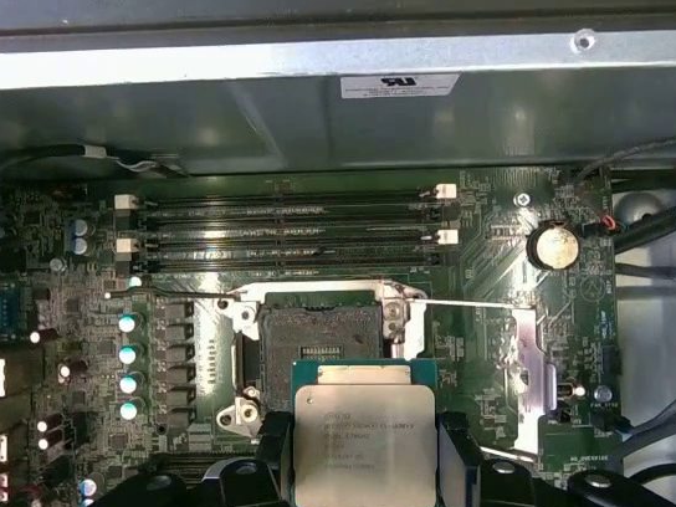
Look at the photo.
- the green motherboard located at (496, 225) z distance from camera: 0.239 m
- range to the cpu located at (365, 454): 0.152 m
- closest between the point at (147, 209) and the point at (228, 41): the point at (228, 41)
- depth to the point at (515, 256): 0.239 m
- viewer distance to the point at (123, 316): 0.233 m
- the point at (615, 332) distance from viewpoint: 0.239 m
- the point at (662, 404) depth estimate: 0.251 m
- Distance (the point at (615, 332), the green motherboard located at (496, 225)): 0.077 m
